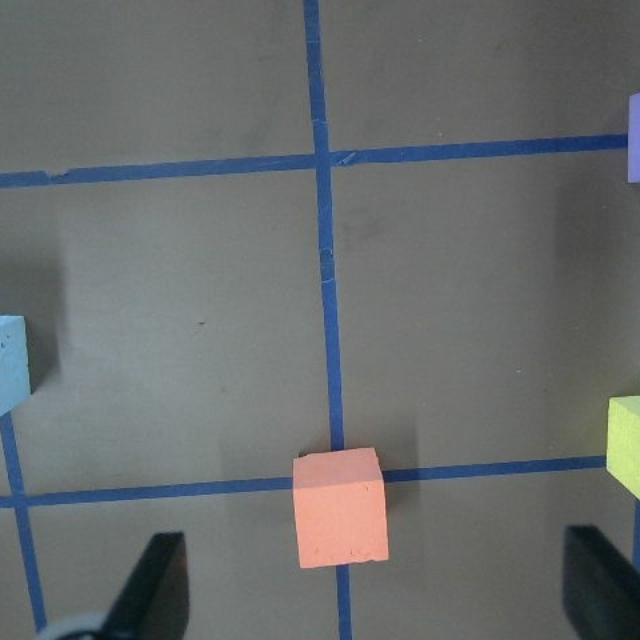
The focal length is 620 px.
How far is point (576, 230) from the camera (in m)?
0.44
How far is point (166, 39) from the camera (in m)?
0.41
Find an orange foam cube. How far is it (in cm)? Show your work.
Position in the image: (339, 487)
Endpoints: (334, 452), (345, 562)
Size in pixels = sqrt((345 - 334)^2 + (562 - 452)^2) = 111 px
Actual size: about 7.6 cm
Depth = focal length * actual size / size in pixels = 620 * 7.6 / 111 = 42.5 cm
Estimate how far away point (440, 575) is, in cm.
49.0
